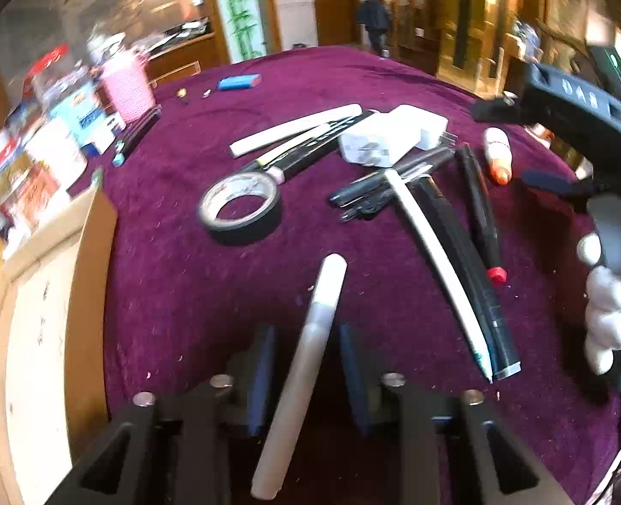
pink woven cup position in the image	(x=127, y=88)
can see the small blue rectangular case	Yes
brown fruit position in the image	Brown fruit not visible
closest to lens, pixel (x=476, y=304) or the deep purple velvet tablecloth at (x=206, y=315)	Pixel (x=476, y=304)
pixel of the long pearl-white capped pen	(x=309, y=350)
